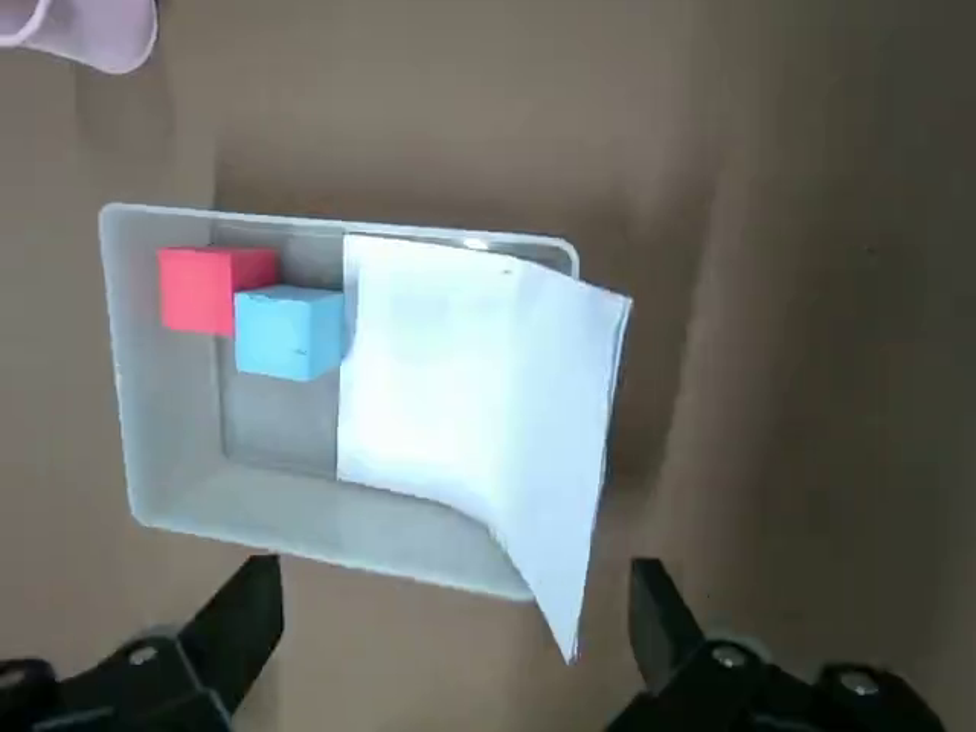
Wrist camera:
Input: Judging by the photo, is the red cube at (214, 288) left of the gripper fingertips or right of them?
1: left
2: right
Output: 1
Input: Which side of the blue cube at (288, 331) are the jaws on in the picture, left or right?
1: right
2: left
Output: 1
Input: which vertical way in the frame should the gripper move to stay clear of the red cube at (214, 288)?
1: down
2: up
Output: 1
